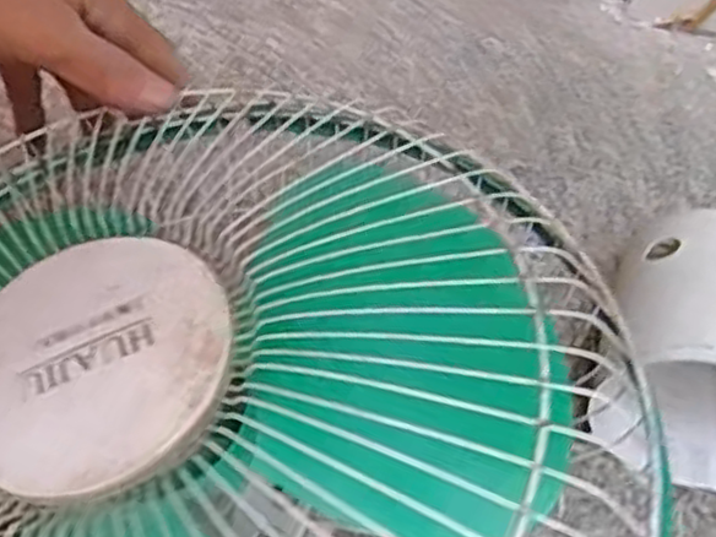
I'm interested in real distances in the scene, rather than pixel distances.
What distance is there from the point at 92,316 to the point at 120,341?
0.02 meters

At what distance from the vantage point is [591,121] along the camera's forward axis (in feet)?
2.15

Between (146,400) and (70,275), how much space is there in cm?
6.1

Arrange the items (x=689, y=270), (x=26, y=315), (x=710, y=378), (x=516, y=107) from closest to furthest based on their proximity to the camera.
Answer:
(x=26, y=315)
(x=689, y=270)
(x=710, y=378)
(x=516, y=107)

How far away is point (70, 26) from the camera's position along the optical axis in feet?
1.04

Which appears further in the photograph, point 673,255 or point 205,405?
point 673,255

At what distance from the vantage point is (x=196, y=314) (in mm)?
259

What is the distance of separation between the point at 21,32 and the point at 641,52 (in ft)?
1.78

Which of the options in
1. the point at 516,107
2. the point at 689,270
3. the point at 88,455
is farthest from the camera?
the point at 516,107

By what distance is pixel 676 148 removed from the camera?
644 millimetres

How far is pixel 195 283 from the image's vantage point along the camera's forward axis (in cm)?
26.8

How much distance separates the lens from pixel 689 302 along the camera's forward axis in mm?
434

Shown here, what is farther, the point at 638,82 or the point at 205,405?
the point at 638,82

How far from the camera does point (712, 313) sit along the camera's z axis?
424 millimetres

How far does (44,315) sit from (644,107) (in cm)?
52.8

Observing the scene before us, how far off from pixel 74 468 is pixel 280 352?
94 millimetres

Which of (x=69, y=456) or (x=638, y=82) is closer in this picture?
(x=69, y=456)

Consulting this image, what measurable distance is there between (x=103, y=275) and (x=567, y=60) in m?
0.51

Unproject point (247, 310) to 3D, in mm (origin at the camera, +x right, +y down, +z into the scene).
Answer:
(-35, 13, 261)

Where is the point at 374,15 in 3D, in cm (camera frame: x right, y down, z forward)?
(1.3, -21.0, 70.5)

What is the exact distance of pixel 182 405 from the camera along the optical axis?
0.24 metres

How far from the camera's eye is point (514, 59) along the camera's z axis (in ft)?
2.24

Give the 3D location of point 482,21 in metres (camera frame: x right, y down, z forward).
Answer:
(0.101, -0.204, 0.708)
